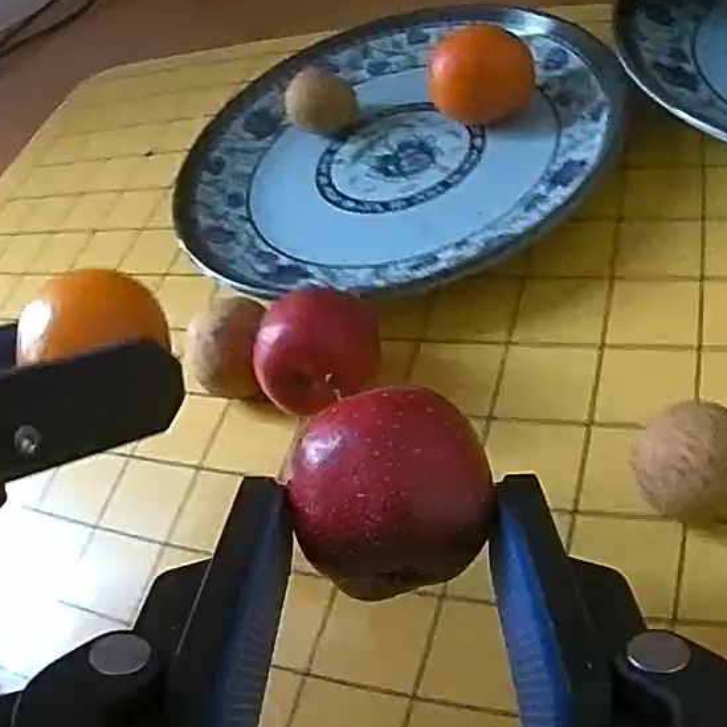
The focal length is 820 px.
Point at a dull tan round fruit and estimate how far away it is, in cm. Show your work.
Position in the image: (228, 344)
Endpoints: (222, 294), (226, 399)
Apparent span = √((226 - 222)² + (399 - 294)²) = 105 px
Actual span ≈ 2.7 cm
Distance = focal length · actual span / apparent span = 820 · 2.7 / 105 = 21.1 cm
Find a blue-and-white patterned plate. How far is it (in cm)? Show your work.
Position in the image: (261, 223)
Endpoints: (174, 230), (625, 80)
Apparent span = √((625 - 174)² + (230 - 80)²) = 475 px
Actual span ≈ 14.7 cm
Distance = focal length · actual span / apparent span = 820 · 14.7 / 475 = 25.4 cm
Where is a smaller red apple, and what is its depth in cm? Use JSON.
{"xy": [317, 348], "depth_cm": 18.2}
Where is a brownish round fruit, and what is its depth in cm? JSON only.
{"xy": [321, 97], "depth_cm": 26.9}
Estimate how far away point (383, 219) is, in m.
0.241
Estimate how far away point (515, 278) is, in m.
0.216
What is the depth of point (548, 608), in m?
0.086
